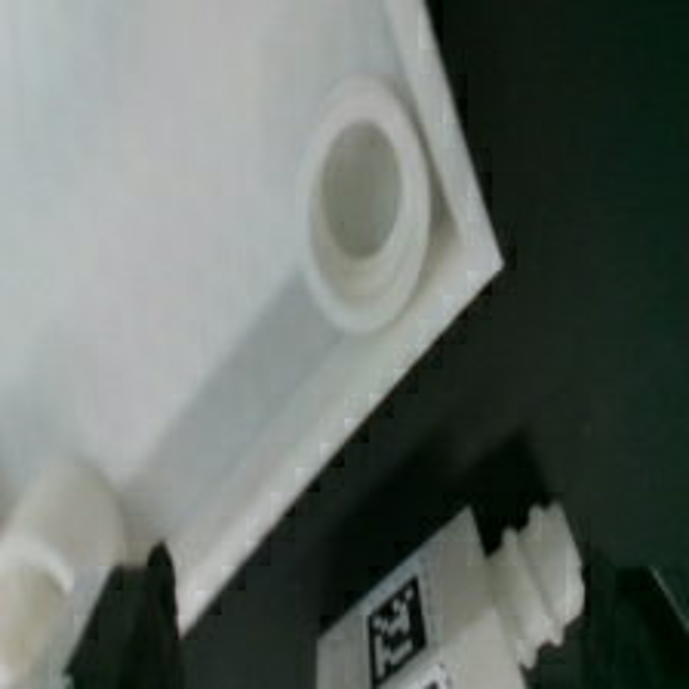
How far does the surface at 84,170 lie from the point of view of this shot? Report lengths in cm.
The camera's distance to the surface at 84,170 comes out to 13.9 centimetres.
The surface at 315,604 vs the surface at 103,72: is the first one farther from the camera?
Yes.
Where along the depth axis is the surface at 346,247, counting from the camera? Report lengths in cm.
The camera sees the surface at 346,247 at a depth of 14.3 centimetres.
Can you see whether the surface at 558,469 or the surface at 484,127 is farther from the camera?
Looking at the surface at 558,469 and the surface at 484,127, the one further back is the surface at 558,469.
In this picture, how far from the camera is the surface at 524,376? Report lengths in cm.
The surface at 524,376 sits 16.0 centimetres from the camera.
